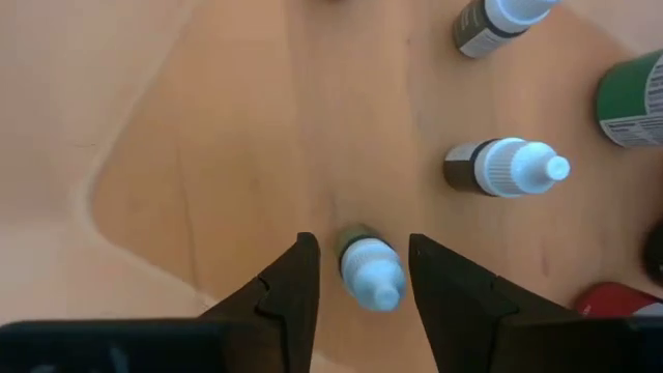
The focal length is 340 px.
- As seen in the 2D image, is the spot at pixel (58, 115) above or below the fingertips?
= above
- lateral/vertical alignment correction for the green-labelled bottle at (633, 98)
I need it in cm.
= right: 9.9; up: 4.4
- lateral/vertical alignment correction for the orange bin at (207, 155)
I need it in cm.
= left: 5.6; up: 2.4
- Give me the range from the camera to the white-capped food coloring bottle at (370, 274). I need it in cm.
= 9.1
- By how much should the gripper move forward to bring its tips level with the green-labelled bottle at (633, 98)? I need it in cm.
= 3.0
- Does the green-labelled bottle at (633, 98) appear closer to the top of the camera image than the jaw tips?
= yes
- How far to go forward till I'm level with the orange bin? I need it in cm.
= 2.2
